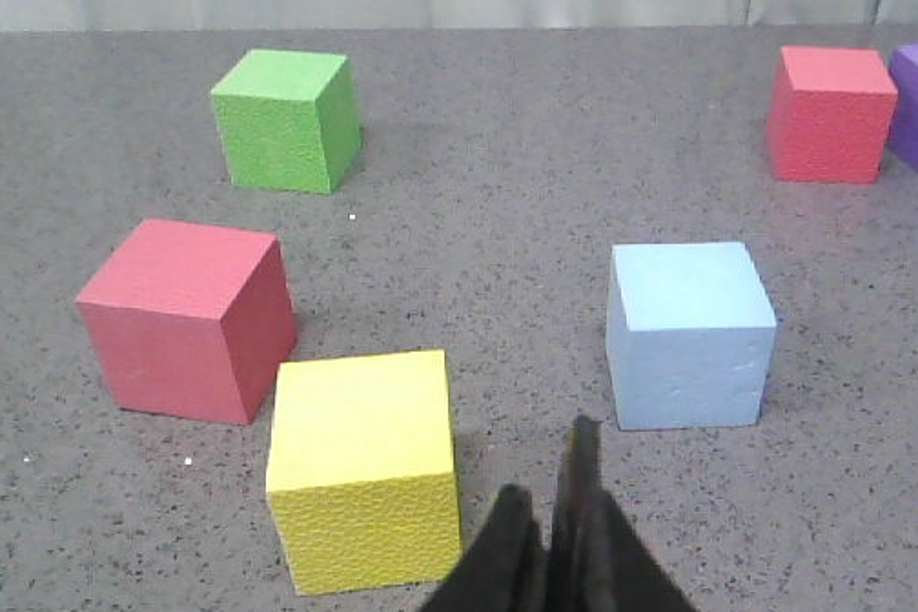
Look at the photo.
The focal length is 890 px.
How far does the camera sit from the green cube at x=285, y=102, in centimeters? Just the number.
49.4
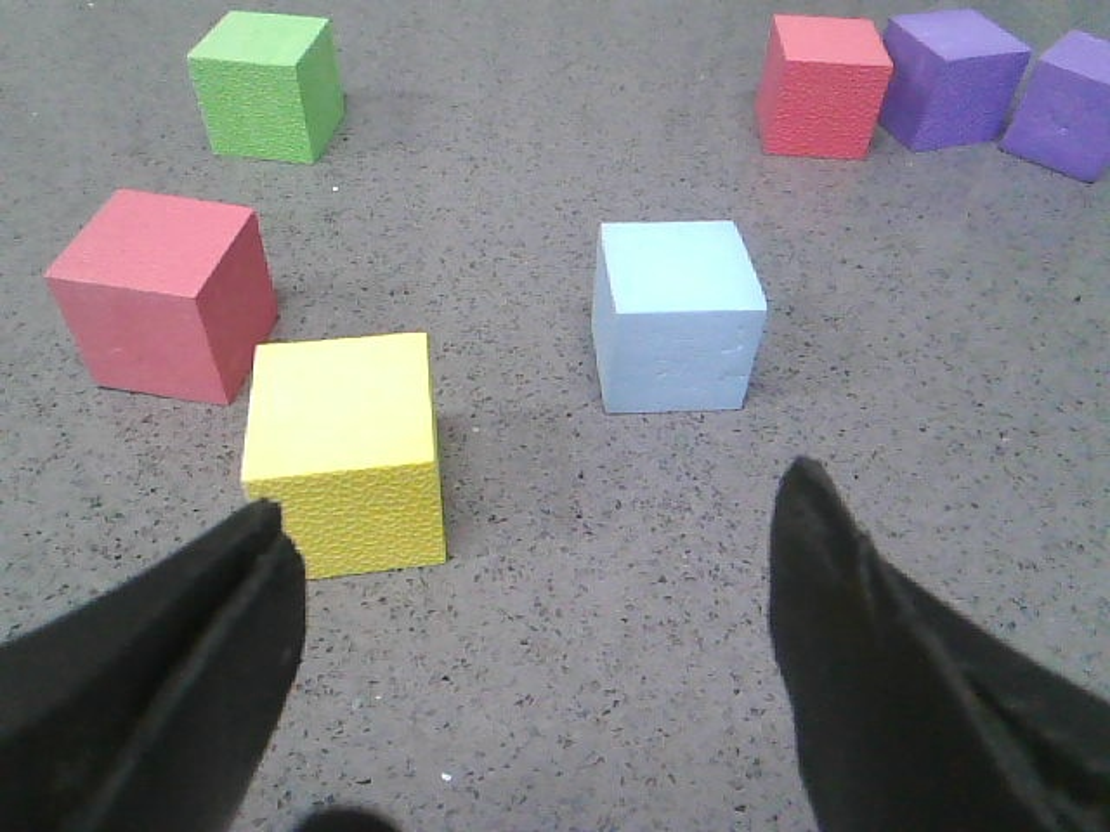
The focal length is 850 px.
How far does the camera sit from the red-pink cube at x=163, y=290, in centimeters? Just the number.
32.3
